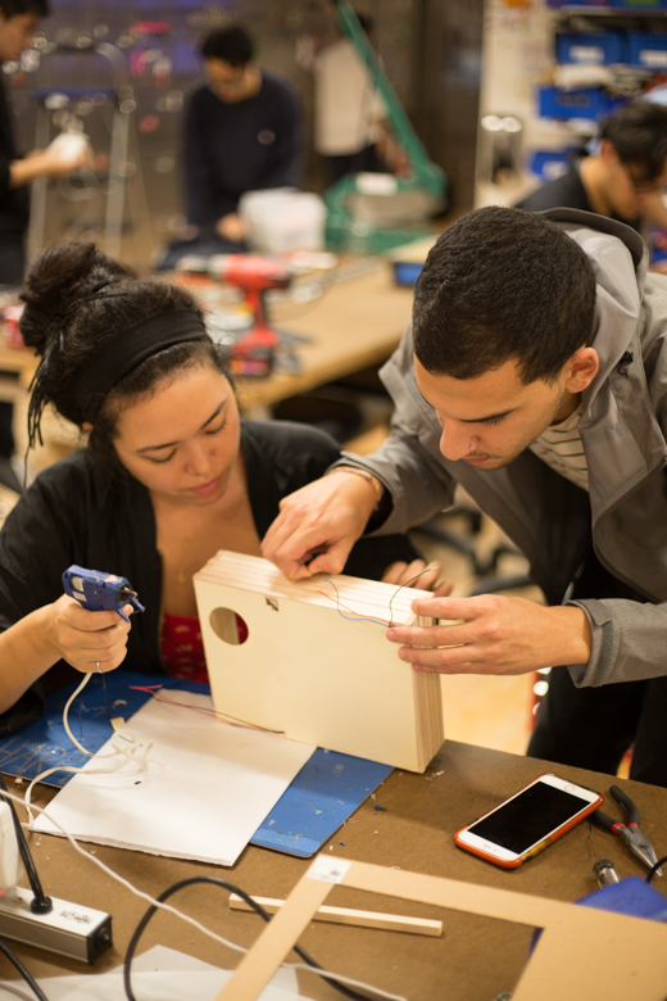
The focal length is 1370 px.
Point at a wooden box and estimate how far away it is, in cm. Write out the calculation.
Position in the image: (318, 661)
Edges: (195, 584), (441, 738)
Size in the image = √((441 − 195)² + (738 − 584)²) = 290 px
Physical size ≈ 28.5 cm
Distance = focal length × physical size / size in the image = 1370 × 28.5 / 290 = 134.6 cm
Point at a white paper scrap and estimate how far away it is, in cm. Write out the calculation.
Position in the image: (181, 787)
Edges: (35, 823), (309, 756)
Size in the image = √((309 − 35)² + (823 − 756)²) = 282 px
Physical size ≈ 27.2 cm
Distance = focal length × physical size / size in the image = 1370 × 27.2 / 282 = 132.1 cm
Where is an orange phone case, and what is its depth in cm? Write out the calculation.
Position in the image: (535, 846)
Edges: (466, 851), (603, 801)
Size in the image = √((603 − 466)² + (851 − 801)²) = 146 px
Physical size ≈ 13.0 cm
Distance = focal length × physical size / size in the image = 1370 × 13.0 / 146 = 122.0 cm
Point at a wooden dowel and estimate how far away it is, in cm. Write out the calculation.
Position in the image: (353, 916)
Edges: (230, 901), (440, 929)
Size in the image = √((440 − 230)² + (929 − 901)²) = 212 px
Physical size ≈ 18.1 cm
Distance = focal length × physical size / size in the image = 1370 × 18.1 / 212 = 117.0 cm
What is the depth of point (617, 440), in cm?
134.4
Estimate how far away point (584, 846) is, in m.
1.236
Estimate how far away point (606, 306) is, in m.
1.305
